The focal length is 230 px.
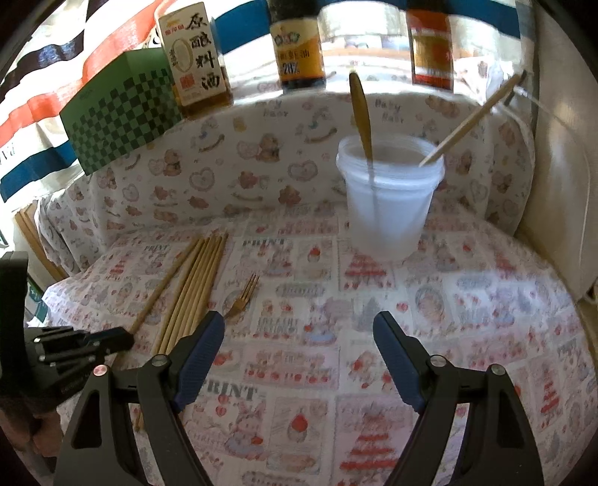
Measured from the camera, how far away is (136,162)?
0.814 ft

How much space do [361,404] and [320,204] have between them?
0.802 feet

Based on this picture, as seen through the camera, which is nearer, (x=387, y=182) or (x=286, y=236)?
(x=387, y=182)

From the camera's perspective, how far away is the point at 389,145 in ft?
0.689

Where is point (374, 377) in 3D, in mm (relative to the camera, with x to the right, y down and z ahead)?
(54, 90, 140)

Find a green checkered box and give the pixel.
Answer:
[120,108]

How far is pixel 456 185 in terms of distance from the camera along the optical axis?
0.262 m

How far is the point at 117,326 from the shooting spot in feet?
0.654

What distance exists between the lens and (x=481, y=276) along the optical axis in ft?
0.591

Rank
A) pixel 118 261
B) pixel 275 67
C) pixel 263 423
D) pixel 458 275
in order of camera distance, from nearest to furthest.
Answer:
1. pixel 263 423
2. pixel 458 275
3. pixel 275 67
4. pixel 118 261

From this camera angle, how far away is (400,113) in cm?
20.7

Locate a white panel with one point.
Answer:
(560, 187)

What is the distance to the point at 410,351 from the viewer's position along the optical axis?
0.075m

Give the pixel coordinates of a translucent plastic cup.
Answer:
(390, 194)

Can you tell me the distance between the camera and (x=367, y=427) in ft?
0.376

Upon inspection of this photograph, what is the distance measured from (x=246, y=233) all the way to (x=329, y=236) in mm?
104

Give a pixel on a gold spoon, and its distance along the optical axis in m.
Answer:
(361, 108), 0.116 m

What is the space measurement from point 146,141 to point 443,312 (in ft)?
1.221

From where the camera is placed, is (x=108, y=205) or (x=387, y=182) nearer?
(x=387, y=182)

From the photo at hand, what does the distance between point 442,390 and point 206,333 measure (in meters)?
0.096

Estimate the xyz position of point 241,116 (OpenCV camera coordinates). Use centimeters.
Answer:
(-6.6, -15.4, 22.3)
